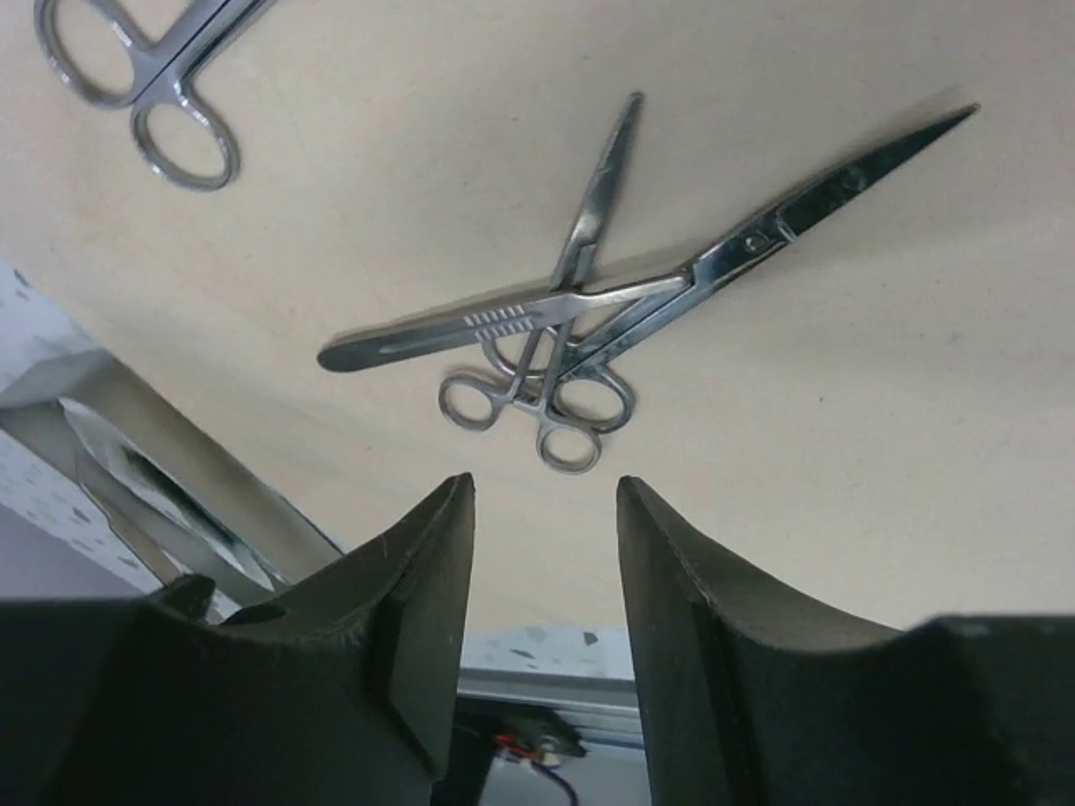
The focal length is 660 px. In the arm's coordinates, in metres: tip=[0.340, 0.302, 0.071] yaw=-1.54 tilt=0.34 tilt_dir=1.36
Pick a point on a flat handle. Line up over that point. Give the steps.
Flat handle: at (489, 321)
Spot straight below the gripper: (610, 343)
Error right in the image ≈ -0.035 m
Error up in the image ≈ 0.002 m
Image right, in the arm's axes = (cos(yaw), sin(yaw)) = (cos(-1.54), sin(-1.54)) = (0.031, -1.000)
Image up, in the arm's axes = (-sin(yaw), cos(yaw)) = (1.000, 0.031)
Move = error right · image right + error up · image up = -0.035 · (0.031, -1.000) + 0.002 · (1.000, 0.031) = (0.001, 0.035) m
Goal = tip + move = (0.340, 0.302) + (0.001, 0.035) = (0.341, 0.337) m
Distance to move = √(0.001² + 0.035²) = 0.035 m
Lined up before moving (within 0.02 m)? 0.035 ≥ 0.02, so no
